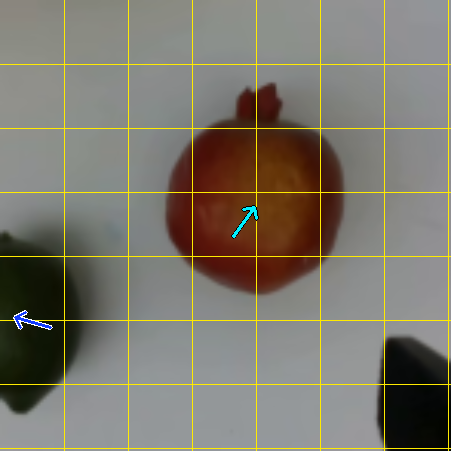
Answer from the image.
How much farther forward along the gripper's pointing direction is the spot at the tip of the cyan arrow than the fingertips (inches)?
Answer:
4.6 inches
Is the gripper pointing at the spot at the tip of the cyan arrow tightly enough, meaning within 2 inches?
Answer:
yes
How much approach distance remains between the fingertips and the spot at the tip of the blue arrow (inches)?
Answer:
4.8 inches
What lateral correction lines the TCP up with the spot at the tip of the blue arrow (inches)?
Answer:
left by 2.7 inches
